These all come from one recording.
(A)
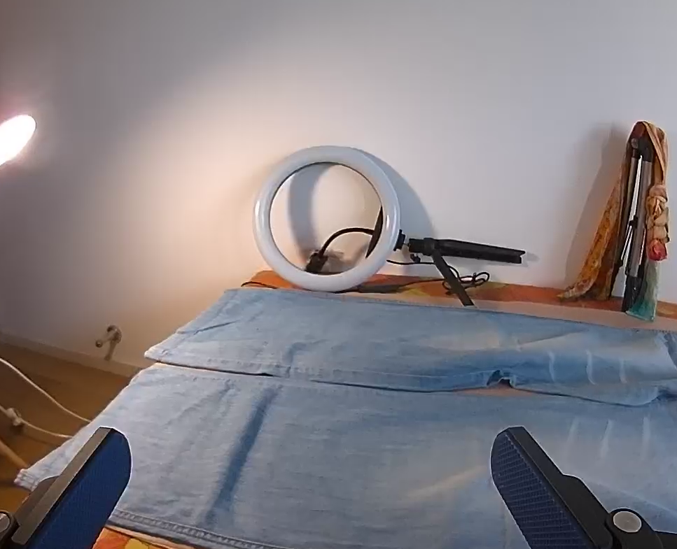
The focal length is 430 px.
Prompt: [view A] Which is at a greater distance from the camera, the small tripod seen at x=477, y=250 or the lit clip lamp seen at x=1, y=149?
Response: The small tripod lies farther out.

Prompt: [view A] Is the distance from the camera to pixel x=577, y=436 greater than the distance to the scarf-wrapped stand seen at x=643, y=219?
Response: No

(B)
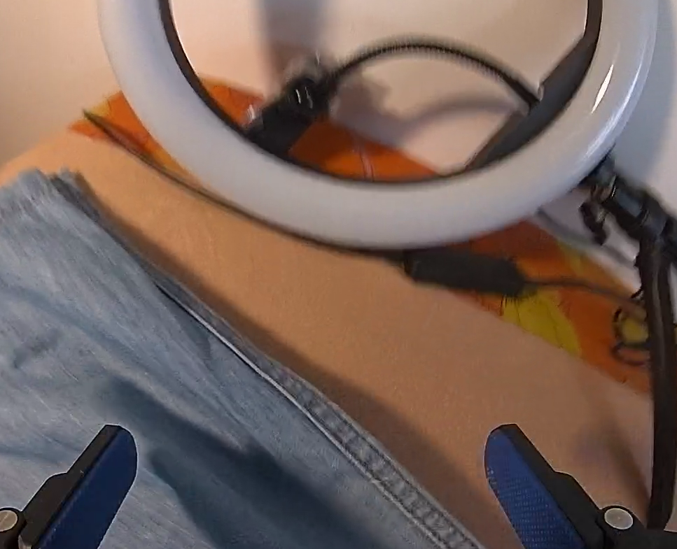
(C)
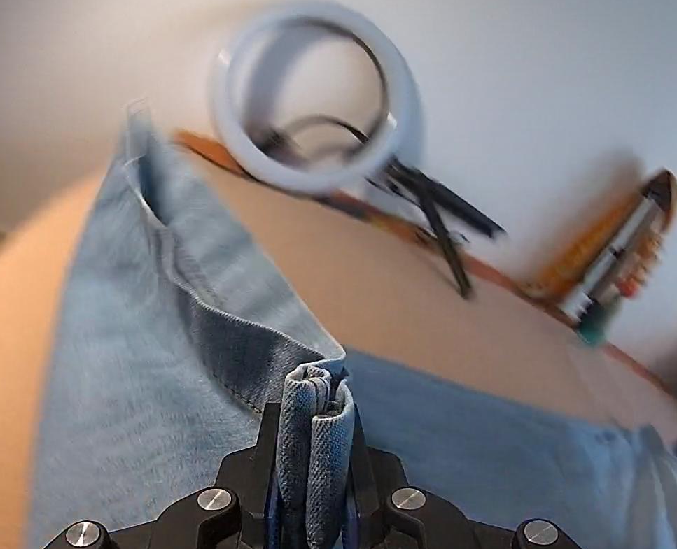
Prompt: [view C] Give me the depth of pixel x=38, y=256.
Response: Maybe 24.4 centimeters.

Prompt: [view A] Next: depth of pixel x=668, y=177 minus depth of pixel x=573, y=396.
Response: by 17.9 centimeters

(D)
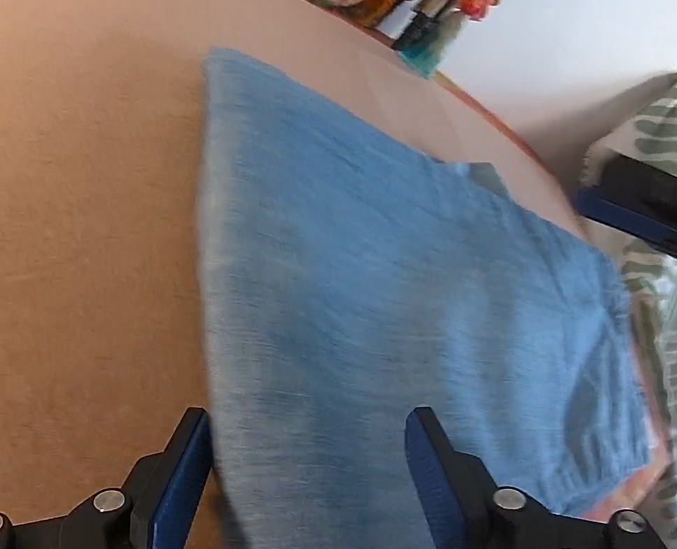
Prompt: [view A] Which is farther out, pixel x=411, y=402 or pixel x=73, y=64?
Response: Pixel x=73, y=64 sits farther back.

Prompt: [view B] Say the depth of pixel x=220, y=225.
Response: About 19.9 centimeters.

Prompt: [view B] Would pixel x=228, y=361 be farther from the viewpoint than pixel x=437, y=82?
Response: No

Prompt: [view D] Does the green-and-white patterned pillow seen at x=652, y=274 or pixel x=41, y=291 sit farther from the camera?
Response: I think the green-and-white patterned pillow seen at x=652, y=274.

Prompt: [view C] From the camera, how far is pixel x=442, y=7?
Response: Depth: 47.7 centimeters.

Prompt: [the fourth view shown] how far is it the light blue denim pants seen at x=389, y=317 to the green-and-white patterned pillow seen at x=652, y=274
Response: It's about 75.0 centimeters.

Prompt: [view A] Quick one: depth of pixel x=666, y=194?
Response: The camera is 53.1 centimeters from pixel x=666, y=194.

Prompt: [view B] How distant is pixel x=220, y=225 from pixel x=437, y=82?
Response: I get 15.1 centimeters.

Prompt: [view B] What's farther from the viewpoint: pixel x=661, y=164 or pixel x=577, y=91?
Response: Pixel x=661, y=164 is farther.

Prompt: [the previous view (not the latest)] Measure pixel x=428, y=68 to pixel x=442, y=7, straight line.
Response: Estimated: 9.0 centimeters.

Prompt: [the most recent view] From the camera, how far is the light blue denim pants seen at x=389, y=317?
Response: It's about 18.3 centimeters away.

